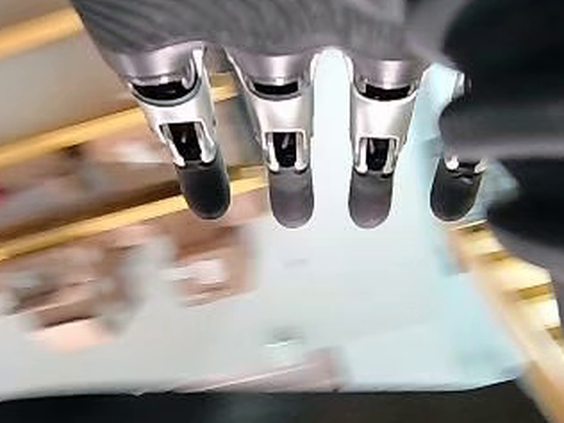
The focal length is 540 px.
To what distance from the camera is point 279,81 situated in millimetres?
144

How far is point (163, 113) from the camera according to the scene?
0.452ft

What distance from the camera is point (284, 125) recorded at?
0.17 meters

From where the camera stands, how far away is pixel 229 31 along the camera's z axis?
9.0cm

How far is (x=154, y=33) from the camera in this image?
9.4 centimetres

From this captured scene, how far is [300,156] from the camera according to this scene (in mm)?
175

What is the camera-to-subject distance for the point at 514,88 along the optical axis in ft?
0.18

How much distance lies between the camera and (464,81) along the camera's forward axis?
0.207 ft

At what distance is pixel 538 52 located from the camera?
0.173 feet
